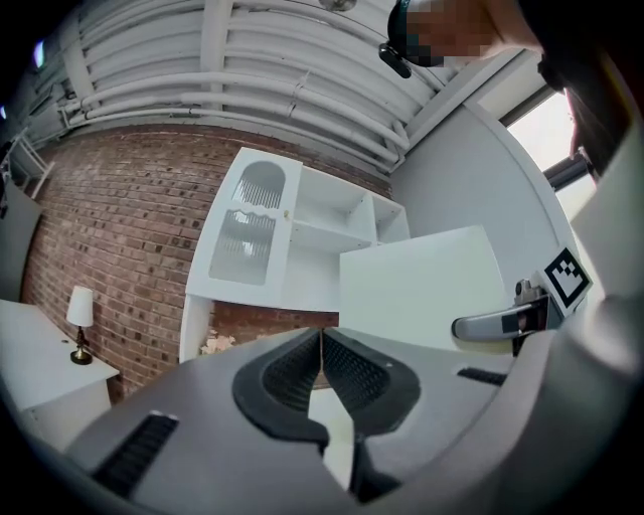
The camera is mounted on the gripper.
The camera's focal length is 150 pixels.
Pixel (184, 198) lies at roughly 0.692 meters from the camera.
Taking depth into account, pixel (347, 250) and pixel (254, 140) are 1.165 meters apart.
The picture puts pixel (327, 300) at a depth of 0.786 meters.
